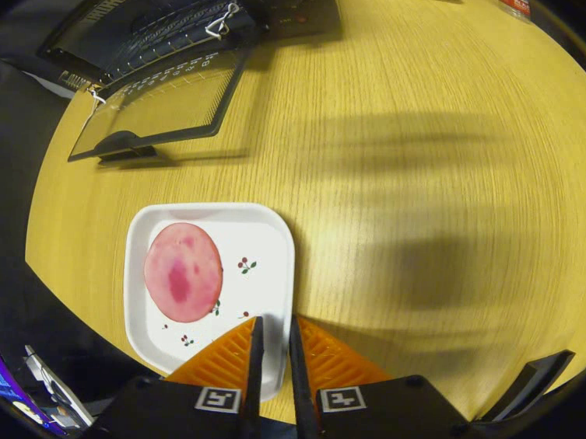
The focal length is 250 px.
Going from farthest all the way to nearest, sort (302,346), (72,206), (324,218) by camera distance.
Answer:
1. (72,206)
2. (324,218)
3. (302,346)

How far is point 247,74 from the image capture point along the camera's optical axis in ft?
0.649

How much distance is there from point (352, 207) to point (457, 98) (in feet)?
0.413

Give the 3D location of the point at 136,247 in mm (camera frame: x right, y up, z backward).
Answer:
(-128, -27, -176)

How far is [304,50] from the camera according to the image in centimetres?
18.3

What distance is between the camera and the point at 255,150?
17.7cm

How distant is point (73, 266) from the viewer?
0.251 m

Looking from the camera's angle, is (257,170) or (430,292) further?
(257,170)

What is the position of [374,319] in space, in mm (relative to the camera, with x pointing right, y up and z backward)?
(48, -66, -128)

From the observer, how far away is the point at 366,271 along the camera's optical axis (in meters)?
0.136

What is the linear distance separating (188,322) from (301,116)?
7.64 inches

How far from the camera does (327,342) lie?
0.113 meters

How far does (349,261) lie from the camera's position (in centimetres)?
14.0

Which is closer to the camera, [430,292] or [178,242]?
[430,292]

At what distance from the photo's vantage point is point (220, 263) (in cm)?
16.5

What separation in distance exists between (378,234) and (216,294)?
11.5cm

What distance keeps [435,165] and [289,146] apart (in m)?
0.098

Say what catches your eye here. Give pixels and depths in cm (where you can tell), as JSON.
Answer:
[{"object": "pink slice", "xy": [183, 272], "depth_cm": 16.7}, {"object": "toaster oven", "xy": [212, 3]}, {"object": "white plate", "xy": [274, 232], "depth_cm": 15.7}, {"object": "tabletop", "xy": [437, 166], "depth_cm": 13.1}]
